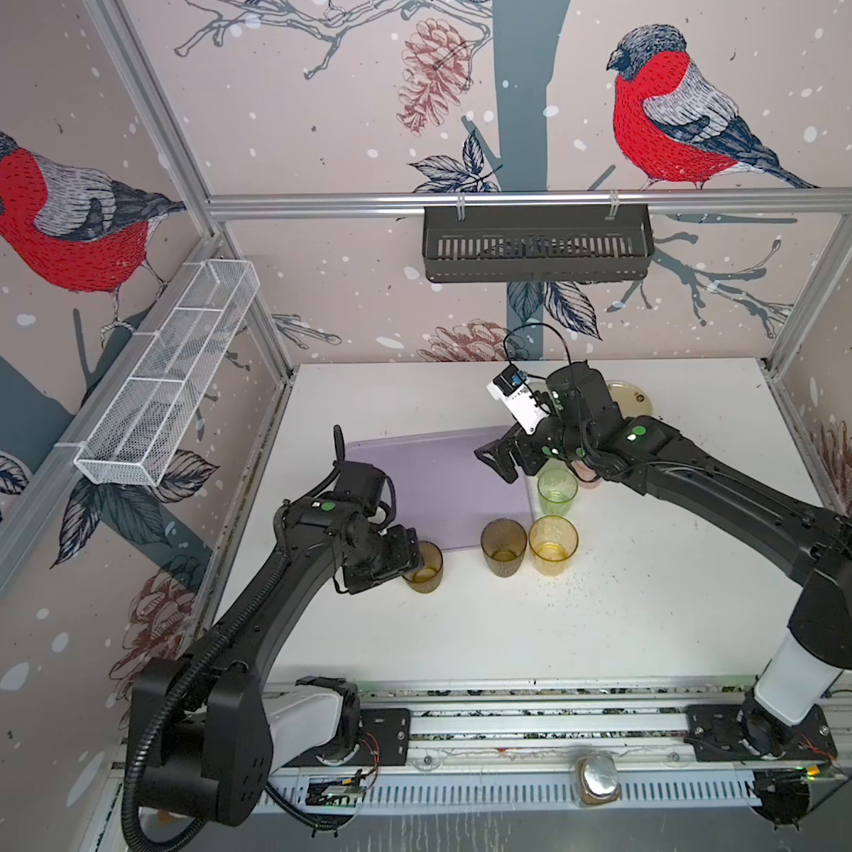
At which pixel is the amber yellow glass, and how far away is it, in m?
(553, 540), 0.930 m
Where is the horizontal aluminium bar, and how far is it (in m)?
(418, 204), 0.932 m
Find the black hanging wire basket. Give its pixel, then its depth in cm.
(535, 246), 105.9 cm
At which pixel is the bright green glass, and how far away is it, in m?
(556, 489), 0.989 m
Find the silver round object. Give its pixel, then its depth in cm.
(595, 782), 62.1 cm
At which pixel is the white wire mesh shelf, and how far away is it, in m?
(165, 370), 0.797 m
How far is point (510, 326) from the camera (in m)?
1.201
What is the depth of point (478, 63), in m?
0.805
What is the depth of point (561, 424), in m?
0.645
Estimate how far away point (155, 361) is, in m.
0.775
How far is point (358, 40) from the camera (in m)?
0.779
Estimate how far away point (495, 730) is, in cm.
76.2
